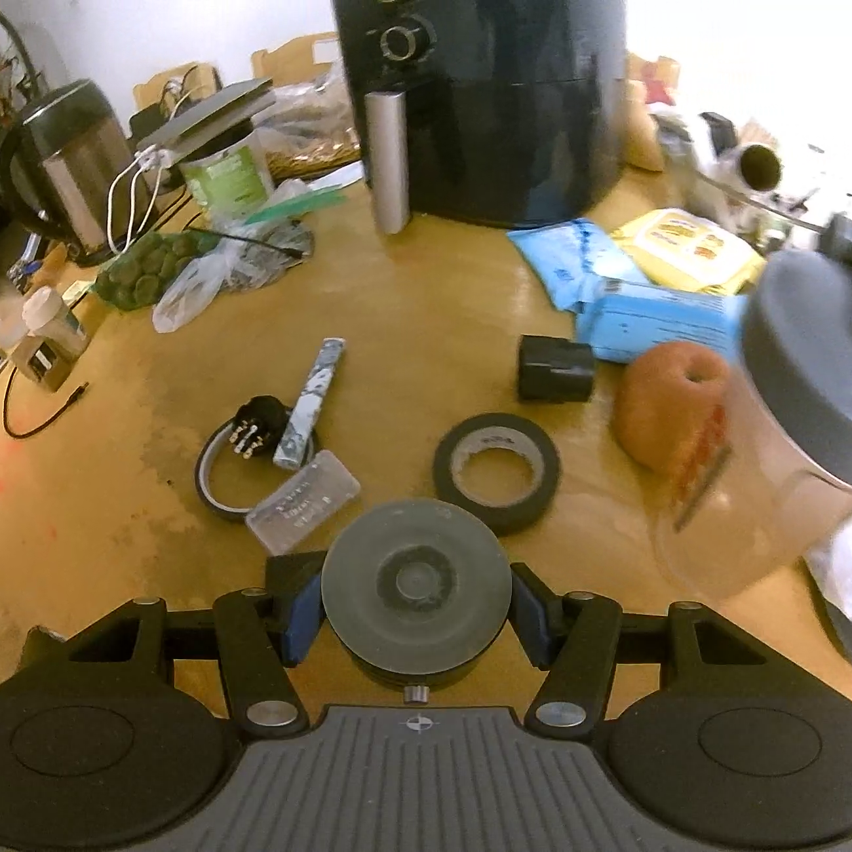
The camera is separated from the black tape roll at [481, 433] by 28.9 centimeters.
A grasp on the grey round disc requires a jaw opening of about 4.8 centimeters.
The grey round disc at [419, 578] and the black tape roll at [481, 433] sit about 17.6 centimeters from each other.
